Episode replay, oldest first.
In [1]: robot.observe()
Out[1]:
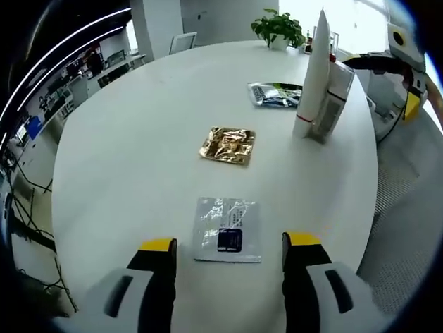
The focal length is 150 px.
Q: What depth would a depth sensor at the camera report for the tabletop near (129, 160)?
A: 196 millimeters.
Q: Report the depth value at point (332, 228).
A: 117 millimeters.
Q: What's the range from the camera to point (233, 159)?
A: 181 millimeters.
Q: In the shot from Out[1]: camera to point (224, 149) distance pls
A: 191 millimeters.
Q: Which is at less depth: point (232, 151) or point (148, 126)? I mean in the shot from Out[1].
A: Point (232, 151).
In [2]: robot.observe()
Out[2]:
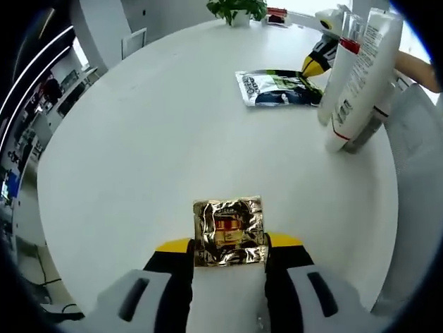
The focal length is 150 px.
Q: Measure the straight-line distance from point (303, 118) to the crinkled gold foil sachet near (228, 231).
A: 176 millimeters.
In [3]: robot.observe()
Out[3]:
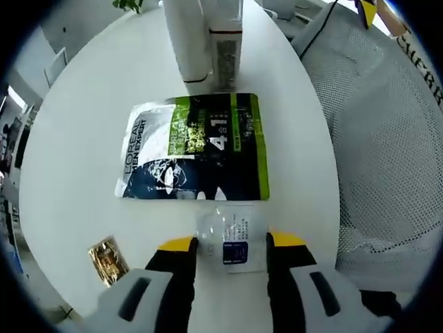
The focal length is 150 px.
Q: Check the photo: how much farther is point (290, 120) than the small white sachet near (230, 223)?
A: 27 millimeters.
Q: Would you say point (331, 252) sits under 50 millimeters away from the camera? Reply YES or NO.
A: NO.
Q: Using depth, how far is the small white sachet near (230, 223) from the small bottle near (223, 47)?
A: 156 millimeters.
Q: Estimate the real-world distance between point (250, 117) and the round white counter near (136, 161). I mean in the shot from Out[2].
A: 166 millimeters.
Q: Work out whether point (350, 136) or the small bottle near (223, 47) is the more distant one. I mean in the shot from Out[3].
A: Point (350, 136).
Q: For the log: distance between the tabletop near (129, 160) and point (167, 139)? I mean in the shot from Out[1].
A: 68 millimeters.
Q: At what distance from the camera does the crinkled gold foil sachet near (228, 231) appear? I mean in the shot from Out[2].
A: 114 millimeters.
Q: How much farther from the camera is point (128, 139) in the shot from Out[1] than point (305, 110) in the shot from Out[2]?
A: 40 millimeters.
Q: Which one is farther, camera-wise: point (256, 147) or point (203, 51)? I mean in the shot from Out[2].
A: Point (203, 51).
